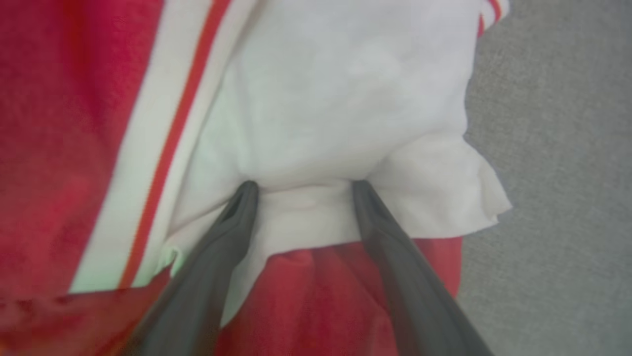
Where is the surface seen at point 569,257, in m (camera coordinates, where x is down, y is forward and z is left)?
(0.042, 0.108, -0.122)

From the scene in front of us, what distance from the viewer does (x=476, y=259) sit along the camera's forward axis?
10.3 cm

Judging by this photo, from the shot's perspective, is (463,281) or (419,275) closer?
(419,275)

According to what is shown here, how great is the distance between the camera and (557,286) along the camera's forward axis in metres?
0.11

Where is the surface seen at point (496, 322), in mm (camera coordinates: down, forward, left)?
(73, 110, -87)

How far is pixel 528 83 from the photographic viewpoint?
0.10 metres

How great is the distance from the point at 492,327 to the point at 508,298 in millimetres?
16

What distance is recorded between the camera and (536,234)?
105 millimetres

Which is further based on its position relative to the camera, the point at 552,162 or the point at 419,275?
the point at 552,162

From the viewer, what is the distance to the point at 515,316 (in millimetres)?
111

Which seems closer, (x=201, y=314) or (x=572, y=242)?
(x=201, y=314)

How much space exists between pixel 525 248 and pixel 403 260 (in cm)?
8.0

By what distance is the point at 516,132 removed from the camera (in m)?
0.10

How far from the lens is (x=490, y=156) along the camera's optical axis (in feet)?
0.32

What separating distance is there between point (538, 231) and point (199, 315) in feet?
0.45

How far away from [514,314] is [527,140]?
0.274 feet

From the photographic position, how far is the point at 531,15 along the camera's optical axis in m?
0.09
